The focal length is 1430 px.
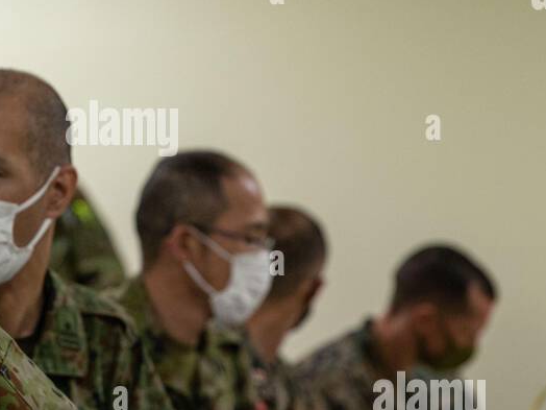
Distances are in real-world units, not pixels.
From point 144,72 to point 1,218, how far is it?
2503 mm

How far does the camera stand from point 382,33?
13.4 feet

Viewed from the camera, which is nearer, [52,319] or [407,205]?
[52,319]

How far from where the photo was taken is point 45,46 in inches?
159

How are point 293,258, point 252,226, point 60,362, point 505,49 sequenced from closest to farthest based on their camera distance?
point 60,362, point 252,226, point 293,258, point 505,49

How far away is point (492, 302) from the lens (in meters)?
3.85

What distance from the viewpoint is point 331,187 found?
4122 millimetres

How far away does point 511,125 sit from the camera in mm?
4063

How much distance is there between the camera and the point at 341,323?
13.6ft

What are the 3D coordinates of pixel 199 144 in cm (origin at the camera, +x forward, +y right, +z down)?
(413, -21, -17)

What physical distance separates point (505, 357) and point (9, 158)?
8.80 ft

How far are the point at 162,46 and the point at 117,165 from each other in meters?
0.37

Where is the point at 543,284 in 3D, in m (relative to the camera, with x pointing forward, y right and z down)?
(4.07, 0.75, 0.22)

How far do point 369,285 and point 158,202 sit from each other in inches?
68.9

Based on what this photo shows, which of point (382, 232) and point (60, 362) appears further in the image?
point (382, 232)

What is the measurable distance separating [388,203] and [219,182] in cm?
168

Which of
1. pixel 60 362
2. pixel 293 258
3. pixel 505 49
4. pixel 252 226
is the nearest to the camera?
pixel 60 362

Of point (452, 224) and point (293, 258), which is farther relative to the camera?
point (452, 224)

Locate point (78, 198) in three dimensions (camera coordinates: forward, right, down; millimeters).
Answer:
(3109, -426, -13)

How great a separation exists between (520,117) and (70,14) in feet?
4.26

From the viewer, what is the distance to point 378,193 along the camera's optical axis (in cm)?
411

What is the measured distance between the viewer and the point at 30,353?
170 centimetres

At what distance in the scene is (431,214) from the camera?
4098 mm
